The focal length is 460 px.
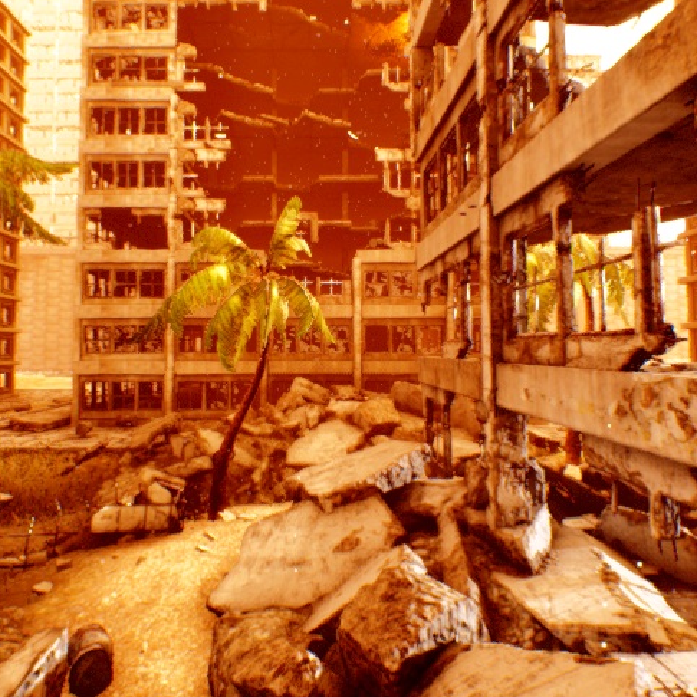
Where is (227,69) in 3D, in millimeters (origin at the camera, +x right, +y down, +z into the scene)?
(-8712, -20011, 31207)

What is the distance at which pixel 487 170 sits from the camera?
7.50 meters

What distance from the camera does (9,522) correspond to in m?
12.6

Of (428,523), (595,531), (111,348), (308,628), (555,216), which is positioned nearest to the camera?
(555,216)

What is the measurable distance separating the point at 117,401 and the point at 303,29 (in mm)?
26302

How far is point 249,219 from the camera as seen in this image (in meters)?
37.8

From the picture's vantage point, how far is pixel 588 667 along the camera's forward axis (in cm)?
366

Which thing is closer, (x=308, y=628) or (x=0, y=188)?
(x=308, y=628)

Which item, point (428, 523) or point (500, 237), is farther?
point (428, 523)

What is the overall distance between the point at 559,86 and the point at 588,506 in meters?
9.19

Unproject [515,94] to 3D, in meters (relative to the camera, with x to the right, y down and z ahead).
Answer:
(2.70, -4.18, 7.53)

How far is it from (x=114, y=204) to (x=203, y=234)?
1507 centimetres

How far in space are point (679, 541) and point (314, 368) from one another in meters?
18.6

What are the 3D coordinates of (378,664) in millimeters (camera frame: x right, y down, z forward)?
(261, 3002, 4617)

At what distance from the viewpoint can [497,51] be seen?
7.36 meters

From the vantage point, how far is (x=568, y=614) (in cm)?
590

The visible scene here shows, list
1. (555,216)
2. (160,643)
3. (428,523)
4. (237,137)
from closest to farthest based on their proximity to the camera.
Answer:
(555,216), (160,643), (428,523), (237,137)

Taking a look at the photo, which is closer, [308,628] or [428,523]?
[308,628]

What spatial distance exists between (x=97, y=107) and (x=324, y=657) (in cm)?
2820

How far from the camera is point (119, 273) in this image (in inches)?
1108

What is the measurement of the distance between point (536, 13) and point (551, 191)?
3678mm

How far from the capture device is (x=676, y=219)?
8.76 metres

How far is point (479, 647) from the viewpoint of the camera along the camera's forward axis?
457cm
